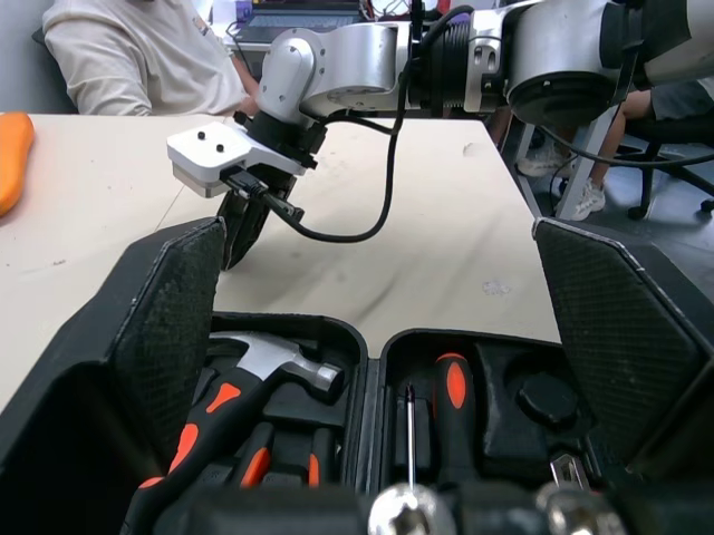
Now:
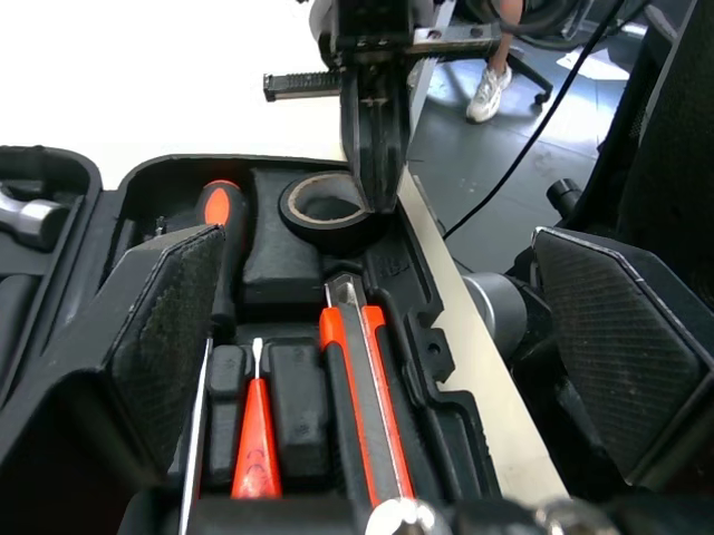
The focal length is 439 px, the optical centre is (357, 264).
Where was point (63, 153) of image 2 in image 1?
[337, 322]
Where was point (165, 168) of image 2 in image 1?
[412, 341]
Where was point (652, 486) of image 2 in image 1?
on the gripper
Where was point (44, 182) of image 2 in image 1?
[319, 341]
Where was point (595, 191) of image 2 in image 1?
out of view
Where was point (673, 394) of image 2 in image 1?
on the gripper
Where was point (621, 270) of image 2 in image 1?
on the gripper
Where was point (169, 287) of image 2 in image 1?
on the gripper
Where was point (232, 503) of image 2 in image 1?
on the gripper
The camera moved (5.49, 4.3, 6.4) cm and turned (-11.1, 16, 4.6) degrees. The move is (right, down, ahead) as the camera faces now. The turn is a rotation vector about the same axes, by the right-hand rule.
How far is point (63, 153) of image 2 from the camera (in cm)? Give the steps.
Match in image 1: (337, 322)
Lens distortion: small
With the camera's turn undone = (337, 322) rotated by (11.1, -16, -4.6) degrees = (211, 244)
Disparity in x = 211 - 63 = 148 px
Pixels from centre = 211 - 357 = -146 px
Depth = (focal length * move right - pixels from centre * move ahead) / disparity = (439 * 5.49 - (-146) * 6.4) / 148 = (2410.11 - (-934.4)) / 148 = 3344.51 / 148 = 22.6 cm
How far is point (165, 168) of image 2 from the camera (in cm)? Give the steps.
Match in image 1: (412, 341)
Lens distortion: small
With the camera's turn undone = (412, 341) rotated by (11.1, -16, -4.6) degrees = (291, 255)
Disparity in x = 291 - 165 = 126 px
Pixels from centre = 291 - 357 = -66 px
Depth = (focal length * move right - pixels from centre * move ahead) / disparity = (439 * 5.49 - (-66) * 6.4) / 126 = (2410.11 - (-422.4)) / 126 = 2832.51 / 126 = 22.5 cm
